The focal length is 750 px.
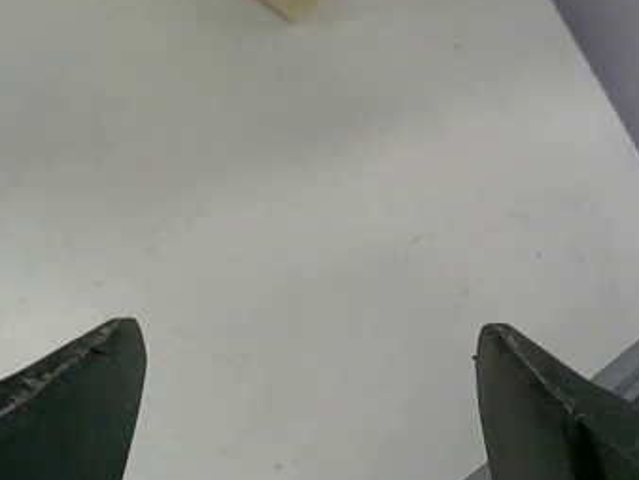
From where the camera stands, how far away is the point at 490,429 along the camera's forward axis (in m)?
0.136

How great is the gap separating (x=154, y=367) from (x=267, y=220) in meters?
0.124

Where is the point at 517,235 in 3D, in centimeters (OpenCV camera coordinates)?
(16.0, -0.4, 59.7)

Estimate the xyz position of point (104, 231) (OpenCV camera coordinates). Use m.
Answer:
(-0.117, -0.005, 0.408)

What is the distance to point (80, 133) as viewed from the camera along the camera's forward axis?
1.387 feet

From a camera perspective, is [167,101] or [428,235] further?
[428,235]

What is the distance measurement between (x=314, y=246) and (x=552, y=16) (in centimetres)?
44.1

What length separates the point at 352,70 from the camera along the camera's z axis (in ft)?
1.856

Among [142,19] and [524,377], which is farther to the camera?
[142,19]

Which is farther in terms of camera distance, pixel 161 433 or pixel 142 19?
pixel 142 19

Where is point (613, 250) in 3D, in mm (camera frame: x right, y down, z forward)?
(265, 9, 662)

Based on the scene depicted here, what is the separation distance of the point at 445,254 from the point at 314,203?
112 millimetres

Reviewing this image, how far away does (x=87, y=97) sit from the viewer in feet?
1.424

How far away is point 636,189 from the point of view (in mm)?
723

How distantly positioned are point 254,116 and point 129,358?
368 mm

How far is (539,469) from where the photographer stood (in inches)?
4.02

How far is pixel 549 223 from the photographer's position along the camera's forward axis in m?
0.625

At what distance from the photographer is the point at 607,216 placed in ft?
2.223

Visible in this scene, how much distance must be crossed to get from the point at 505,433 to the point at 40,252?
0.316 m

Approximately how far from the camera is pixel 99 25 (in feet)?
1.501

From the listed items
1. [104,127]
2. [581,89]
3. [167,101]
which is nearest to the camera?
[104,127]

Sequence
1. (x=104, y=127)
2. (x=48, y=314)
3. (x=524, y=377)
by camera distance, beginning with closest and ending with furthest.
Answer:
(x=524, y=377)
(x=48, y=314)
(x=104, y=127)

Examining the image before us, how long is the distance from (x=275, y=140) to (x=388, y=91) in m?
0.126
